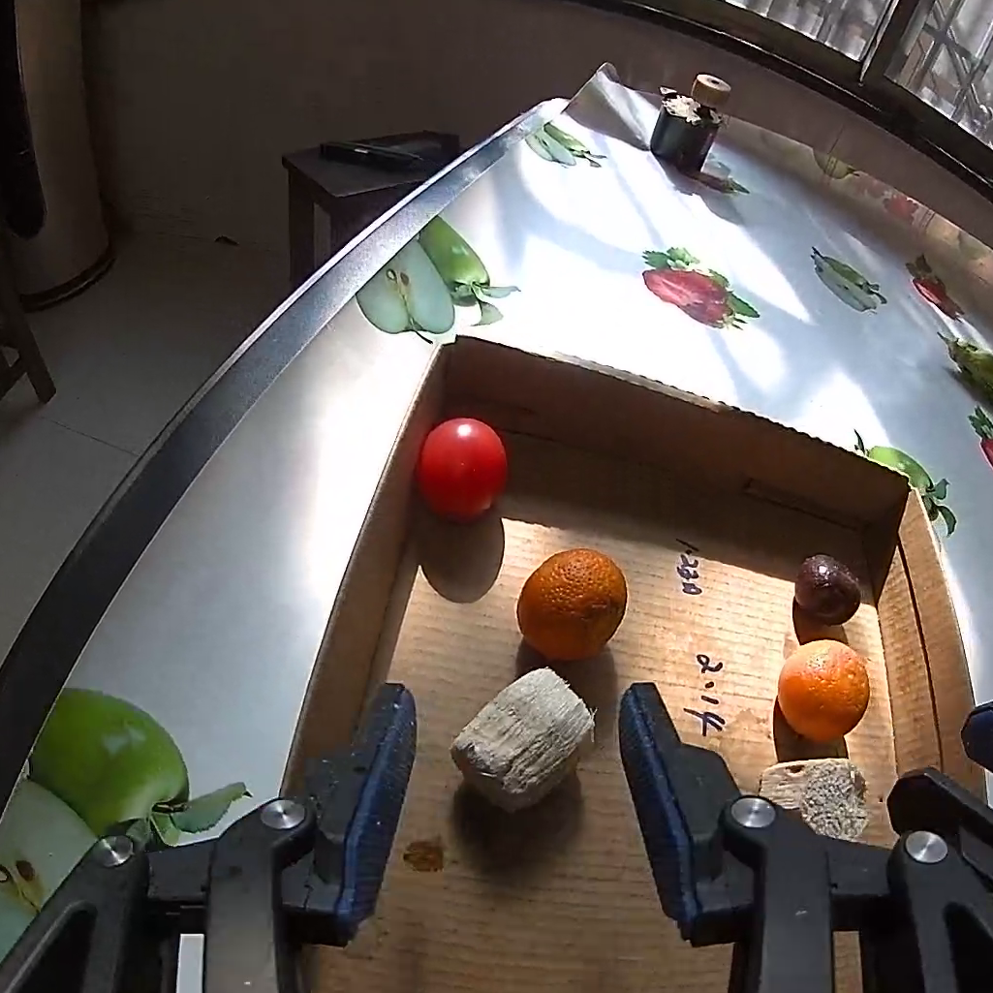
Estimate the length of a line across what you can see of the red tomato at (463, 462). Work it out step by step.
Physical size ≈ 3.3 cm
Endpoints: (449, 520), (474, 418)
Size in pixels = √((474 − 449)² + (520 − 418)²) = 105 px
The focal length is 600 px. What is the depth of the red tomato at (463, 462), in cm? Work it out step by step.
Depth = focal length × physical size / size in pixels = 600 × 3.3 / 105 = 18.9 cm
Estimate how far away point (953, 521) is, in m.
0.27
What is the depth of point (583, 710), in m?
0.15
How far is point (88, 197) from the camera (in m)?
1.14
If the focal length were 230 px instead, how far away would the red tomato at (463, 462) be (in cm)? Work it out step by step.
Depth = focal length × physical size / size in pixels = 230 × 3.3 / 105 = 7.2 cm
